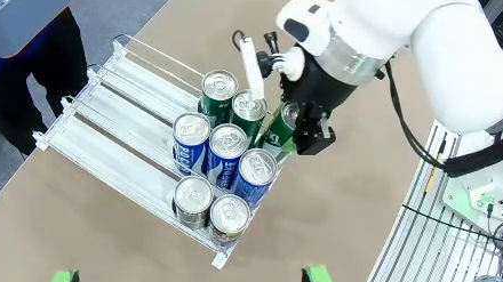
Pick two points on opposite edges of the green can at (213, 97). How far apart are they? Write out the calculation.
True size ≈ 4.2 cm
Edge pixels: (202, 95), (231, 101)
Apparent size = sqrt((231 - 202)^2 + (101 - 95)^2) = 30 px
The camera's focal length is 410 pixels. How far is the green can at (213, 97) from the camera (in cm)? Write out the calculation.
Distance = focal length * true size / apparent size = 410 * 4.2 / 30 = 57.4 cm
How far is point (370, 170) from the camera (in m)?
0.686
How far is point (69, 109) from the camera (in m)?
0.709
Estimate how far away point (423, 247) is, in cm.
76.4
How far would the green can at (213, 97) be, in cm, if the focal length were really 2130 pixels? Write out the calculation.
Distance = focal length * true size / apparent size = 2130 * 4.2 / 30 = 298.2 cm
